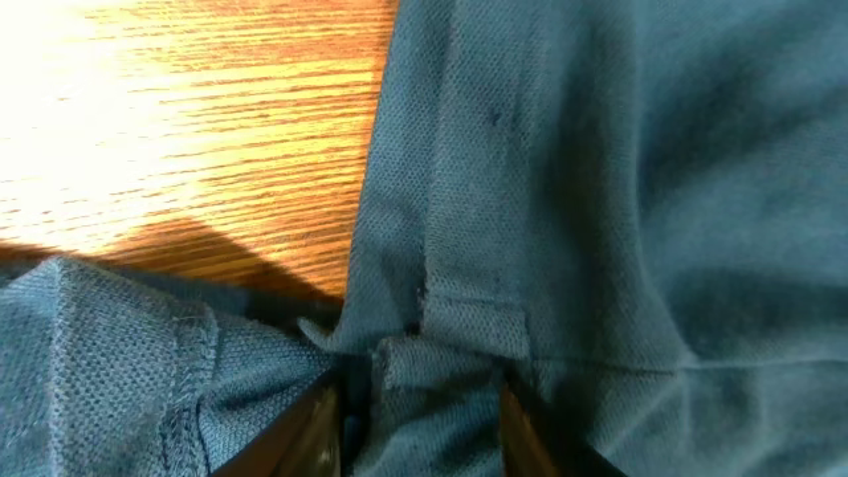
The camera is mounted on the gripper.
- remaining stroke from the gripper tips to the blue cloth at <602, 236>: 2.2 centimeters
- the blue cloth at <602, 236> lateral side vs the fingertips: right
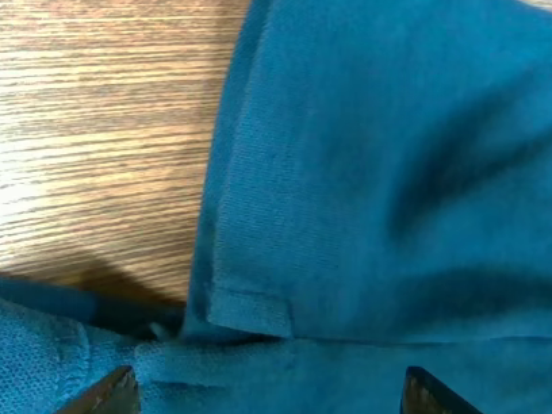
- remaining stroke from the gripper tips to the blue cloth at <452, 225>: 7.7 centimeters
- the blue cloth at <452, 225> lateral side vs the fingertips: right
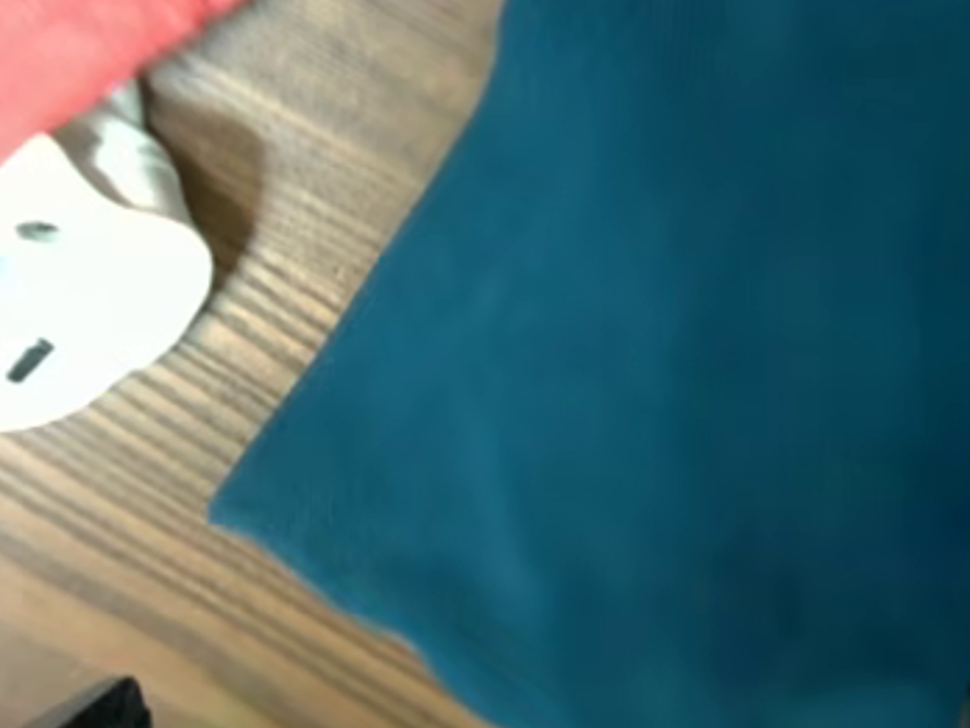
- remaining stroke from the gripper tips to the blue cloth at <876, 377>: 8.3 centimeters
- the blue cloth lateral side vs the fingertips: right
